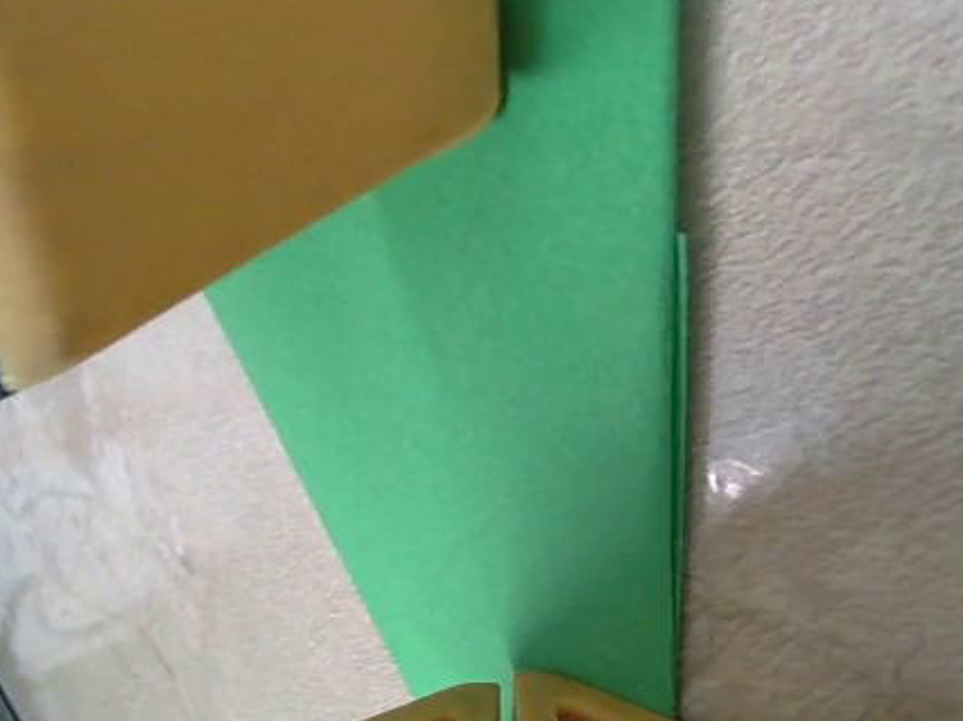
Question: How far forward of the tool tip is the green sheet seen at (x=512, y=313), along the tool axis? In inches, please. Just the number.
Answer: 0.2

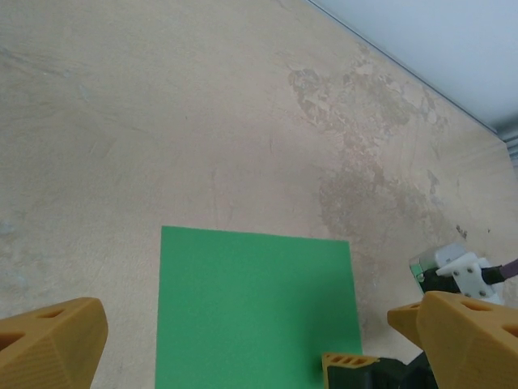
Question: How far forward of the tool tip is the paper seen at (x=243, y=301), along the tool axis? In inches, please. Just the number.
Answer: 4.5

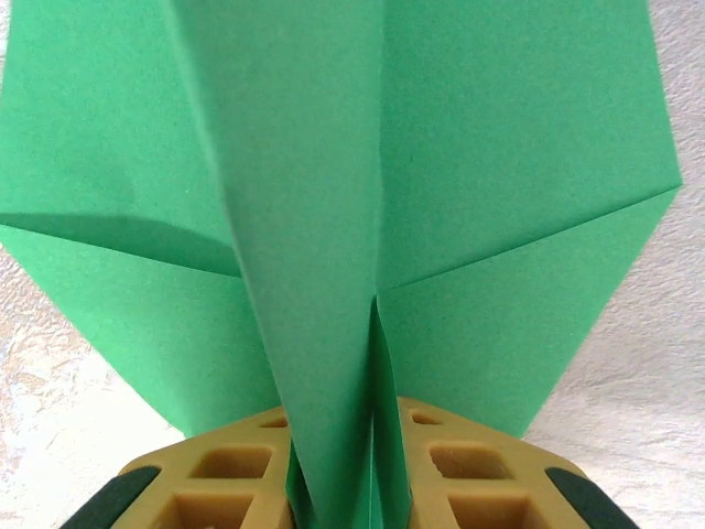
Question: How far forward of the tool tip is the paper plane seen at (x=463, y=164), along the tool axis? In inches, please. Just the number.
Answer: 0.4

